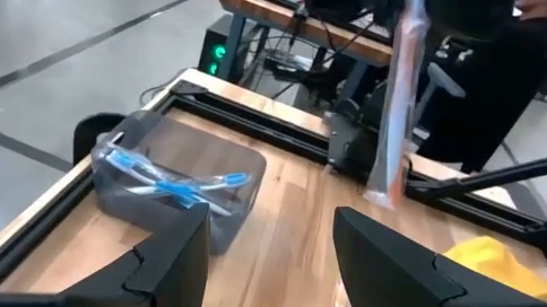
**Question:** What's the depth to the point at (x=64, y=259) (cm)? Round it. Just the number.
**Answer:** 37

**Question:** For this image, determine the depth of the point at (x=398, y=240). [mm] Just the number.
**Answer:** 83

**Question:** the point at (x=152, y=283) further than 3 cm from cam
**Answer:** yes

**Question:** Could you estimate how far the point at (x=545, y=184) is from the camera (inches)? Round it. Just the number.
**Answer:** 121

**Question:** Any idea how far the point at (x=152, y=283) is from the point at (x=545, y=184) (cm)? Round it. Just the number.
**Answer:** 371

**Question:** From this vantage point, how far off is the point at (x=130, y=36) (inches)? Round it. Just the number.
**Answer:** 118

